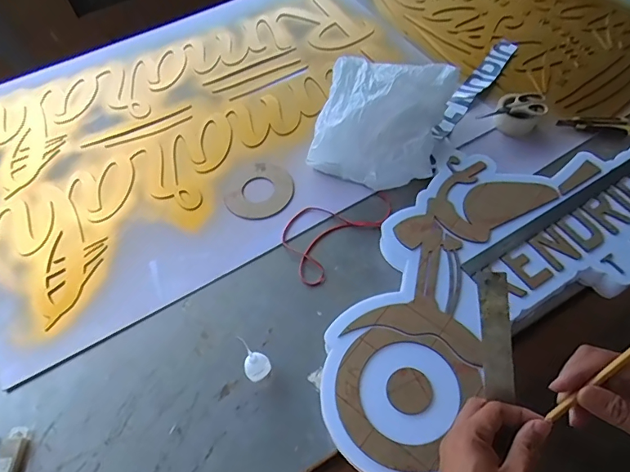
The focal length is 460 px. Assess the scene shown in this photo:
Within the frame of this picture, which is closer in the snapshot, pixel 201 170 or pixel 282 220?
pixel 282 220

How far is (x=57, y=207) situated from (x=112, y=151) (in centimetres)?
19.3

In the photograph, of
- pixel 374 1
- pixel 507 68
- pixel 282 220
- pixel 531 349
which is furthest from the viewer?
pixel 531 349

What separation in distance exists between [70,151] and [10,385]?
22.79 inches

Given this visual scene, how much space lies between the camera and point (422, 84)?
100.7 cm

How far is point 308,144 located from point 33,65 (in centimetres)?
141.3

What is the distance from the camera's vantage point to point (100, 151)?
1161mm

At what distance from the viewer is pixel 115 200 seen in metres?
1.062

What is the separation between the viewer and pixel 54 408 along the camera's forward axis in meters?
0.831

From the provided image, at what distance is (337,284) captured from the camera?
36.52 inches

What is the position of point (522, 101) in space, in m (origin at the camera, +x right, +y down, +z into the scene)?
(0.516, -0.334, 1.112)

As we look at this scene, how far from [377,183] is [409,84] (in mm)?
228

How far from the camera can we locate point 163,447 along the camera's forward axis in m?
0.771

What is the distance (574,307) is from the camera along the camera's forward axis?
5.015 ft

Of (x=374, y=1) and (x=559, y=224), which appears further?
(x=374, y=1)

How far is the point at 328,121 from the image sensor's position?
101.9 centimetres

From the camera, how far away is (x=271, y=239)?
982 millimetres

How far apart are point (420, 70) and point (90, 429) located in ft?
3.154

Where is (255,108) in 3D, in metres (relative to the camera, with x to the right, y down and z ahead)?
(-0.156, -0.337, 1.206)

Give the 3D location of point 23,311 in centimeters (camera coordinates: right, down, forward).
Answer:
(-58.5, 15.2, 93.9)

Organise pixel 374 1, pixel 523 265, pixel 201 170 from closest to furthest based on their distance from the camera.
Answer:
pixel 523 265, pixel 201 170, pixel 374 1

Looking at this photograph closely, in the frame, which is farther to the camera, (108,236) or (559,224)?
(108,236)

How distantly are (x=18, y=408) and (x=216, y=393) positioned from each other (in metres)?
0.355
